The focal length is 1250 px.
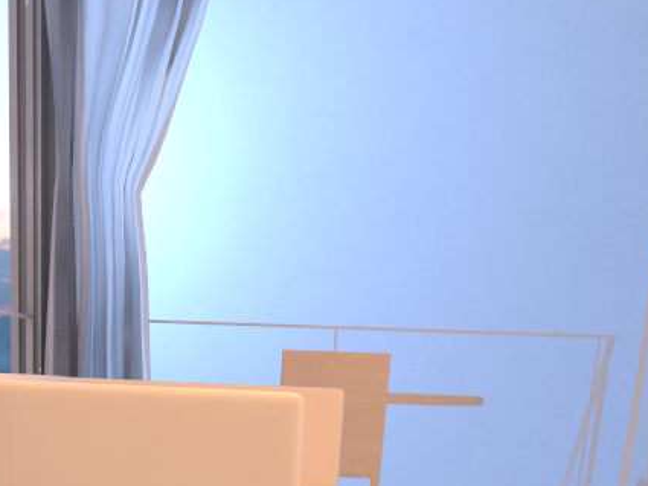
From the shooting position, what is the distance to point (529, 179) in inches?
379

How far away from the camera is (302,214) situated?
9685mm

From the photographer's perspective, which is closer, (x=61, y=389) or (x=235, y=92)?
(x=61, y=389)

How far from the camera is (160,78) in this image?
3.48 meters

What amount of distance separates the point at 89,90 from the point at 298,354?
130cm

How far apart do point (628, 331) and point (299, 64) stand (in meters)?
2.82

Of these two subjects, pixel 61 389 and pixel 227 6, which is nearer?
pixel 61 389

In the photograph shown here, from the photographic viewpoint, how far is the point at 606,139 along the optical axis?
9.62 metres

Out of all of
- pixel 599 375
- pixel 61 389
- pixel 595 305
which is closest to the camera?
pixel 61 389

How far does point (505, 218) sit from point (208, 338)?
2136mm

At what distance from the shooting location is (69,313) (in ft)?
11.0

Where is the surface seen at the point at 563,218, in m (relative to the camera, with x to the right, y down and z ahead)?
(1.58, -0.10, 9.59)

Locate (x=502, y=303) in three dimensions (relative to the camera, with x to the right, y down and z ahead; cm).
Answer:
(123, 41, 956)

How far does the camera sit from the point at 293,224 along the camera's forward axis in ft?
31.7

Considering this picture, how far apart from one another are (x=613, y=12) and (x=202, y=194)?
2.79m

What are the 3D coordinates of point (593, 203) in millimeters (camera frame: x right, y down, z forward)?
(1769, -190, 9586)

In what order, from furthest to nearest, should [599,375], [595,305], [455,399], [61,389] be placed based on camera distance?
[595,305] → [599,375] → [455,399] → [61,389]

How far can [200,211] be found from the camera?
9718mm

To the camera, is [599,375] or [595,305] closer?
[599,375]

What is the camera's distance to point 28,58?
3.46 metres

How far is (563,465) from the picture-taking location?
944cm

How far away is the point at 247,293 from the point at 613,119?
256cm

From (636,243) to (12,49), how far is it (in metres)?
6.73
